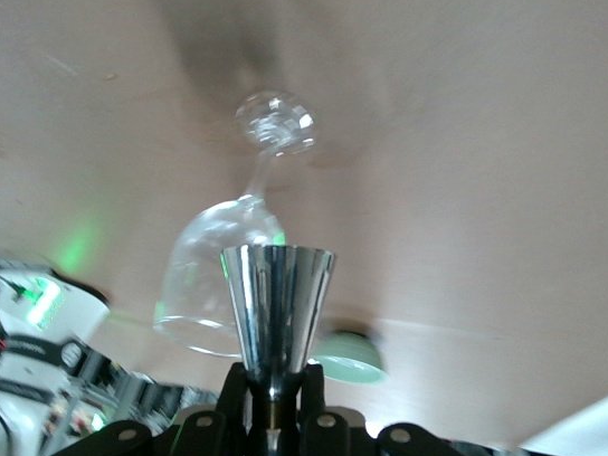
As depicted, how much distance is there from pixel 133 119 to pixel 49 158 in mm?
153

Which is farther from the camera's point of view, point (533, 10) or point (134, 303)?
point (134, 303)

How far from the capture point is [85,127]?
0.432 meters

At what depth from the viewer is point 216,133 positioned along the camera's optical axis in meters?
0.401

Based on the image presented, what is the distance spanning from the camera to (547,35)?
10.57 inches

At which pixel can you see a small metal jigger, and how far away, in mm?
(276, 304), 138 mm

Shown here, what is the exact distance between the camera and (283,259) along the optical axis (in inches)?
5.39

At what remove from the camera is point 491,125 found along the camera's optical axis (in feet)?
1.088

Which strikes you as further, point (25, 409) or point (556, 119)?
point (25, 409)

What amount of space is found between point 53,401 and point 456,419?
893 millimetres

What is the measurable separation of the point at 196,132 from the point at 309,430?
34.1 centimetres

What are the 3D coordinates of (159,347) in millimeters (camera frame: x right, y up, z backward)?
(-365, -300, -1078)

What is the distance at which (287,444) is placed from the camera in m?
0.135

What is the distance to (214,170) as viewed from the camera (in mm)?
448

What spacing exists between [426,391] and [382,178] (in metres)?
0.672

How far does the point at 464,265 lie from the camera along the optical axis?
494 mm

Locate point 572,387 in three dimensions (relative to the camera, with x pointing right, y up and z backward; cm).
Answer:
(46.1, -27.3, -73.0)

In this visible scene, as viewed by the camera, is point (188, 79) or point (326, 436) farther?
point (188, 79)
